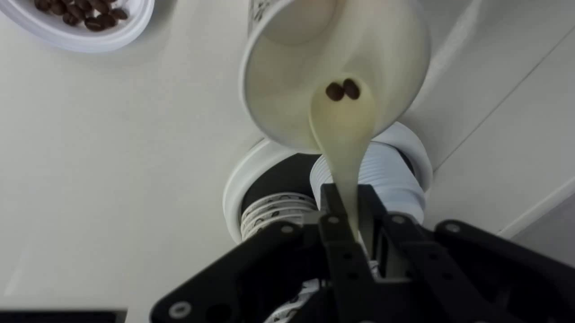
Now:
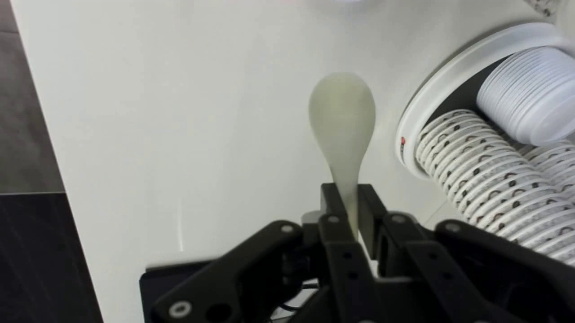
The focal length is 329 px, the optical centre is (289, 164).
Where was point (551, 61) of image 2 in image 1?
[374, 159]
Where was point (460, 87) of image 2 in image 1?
[286, 168]
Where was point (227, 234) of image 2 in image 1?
[36, 284]
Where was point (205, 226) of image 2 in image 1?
[0, 273]
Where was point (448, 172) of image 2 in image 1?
hidden
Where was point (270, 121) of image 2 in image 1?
[48, 169]
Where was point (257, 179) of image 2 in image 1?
[56, 230]
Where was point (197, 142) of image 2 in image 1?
out of view
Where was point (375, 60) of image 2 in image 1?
[174, 121]
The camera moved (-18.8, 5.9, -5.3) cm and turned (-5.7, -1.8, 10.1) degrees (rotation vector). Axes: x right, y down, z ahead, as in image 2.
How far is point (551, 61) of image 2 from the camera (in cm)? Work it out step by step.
Match in image 1: (374, 159)
Lens distortion: small
Without the rotation = (374, 159) rotated by (5.7, 1.8, -10.1) degrees = (381, 110)
Disparity in x = 381 − 551 = -170 px
Pixels from centre = 381 − 289 = 92 px
Depth = (focal length × move right − pixels from centre × move ahead) / disparity = (329 × (-18.8) − 92 × (-5.3)) / (-170) = (-6185.2 − (-487.6)) / (-170) = -5697.6 / (-170) = 33.5 cm
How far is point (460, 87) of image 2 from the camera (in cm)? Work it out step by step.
Match in image 1: (286, 168)
Lens distortion: small
Without the rotation = (286, 168) rotated by (5.7, 1.8, -10.1) degrees = (294, 135)
Disparity in x = 294 − 460 = -166 px
Pixels from centre = 294 − 289 = 5 px
Depth = (focal length × move right − pixels from centre × move ahead) / disparity = (329 × (-18.8) − 5 × (-5.3)) / (-166) = (-6185.2 − (-26.5)) / (-166) = -6158.7 / (-166) = 37.1 cm
